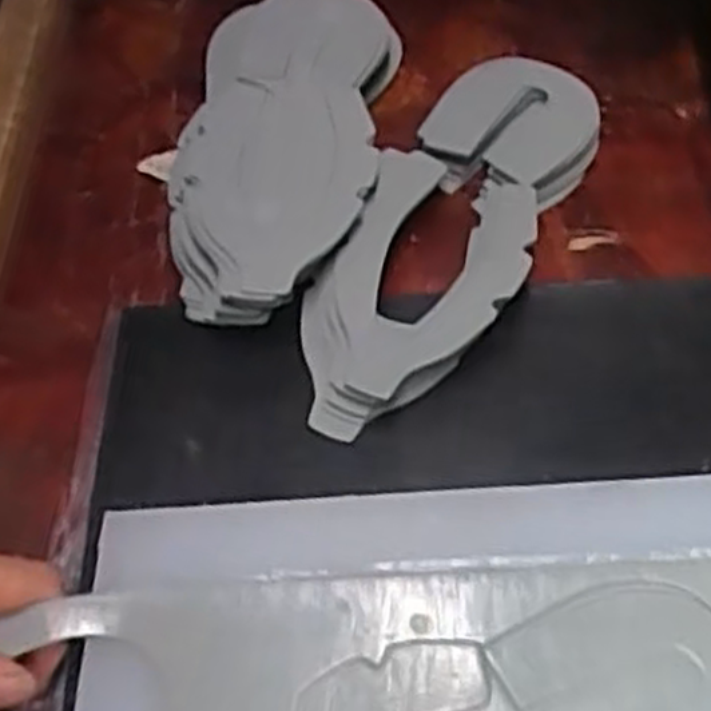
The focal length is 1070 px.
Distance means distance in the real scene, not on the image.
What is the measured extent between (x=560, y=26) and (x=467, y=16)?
0.056 m

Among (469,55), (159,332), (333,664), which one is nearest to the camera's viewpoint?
(333,664)

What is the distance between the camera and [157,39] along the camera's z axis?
1.970ft

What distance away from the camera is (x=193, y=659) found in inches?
15.28

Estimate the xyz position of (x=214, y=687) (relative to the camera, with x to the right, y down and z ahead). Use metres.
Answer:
(-0.047, 0.112, 0.383)

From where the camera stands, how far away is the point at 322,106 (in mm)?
512

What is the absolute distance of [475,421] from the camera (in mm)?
453

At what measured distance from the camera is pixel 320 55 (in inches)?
20.78

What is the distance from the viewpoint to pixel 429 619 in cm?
38.6

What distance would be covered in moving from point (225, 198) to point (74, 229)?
3.76 inches

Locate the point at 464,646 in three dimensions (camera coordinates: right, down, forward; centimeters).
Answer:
(3.8, 9.9, 38.0)

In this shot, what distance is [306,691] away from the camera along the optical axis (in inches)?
14.92

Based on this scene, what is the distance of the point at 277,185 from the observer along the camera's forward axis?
0.479m

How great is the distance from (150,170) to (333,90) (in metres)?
0.104

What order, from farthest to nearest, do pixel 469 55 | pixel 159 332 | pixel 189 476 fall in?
1. pixel 469 55
2. pixel 159 332
3. pixel 189 476

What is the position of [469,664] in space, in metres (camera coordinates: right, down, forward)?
(0.040, 0.105, 0.377)

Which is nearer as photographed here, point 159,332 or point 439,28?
point 159,332

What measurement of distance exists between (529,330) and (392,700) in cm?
17.8

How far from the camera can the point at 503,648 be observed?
378 mm

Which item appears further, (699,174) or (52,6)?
(52,6)

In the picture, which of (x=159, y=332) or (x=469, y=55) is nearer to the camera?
(x=159, y=332)

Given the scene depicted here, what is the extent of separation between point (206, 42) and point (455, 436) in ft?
0.902

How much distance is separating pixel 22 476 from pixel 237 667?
13.8cm
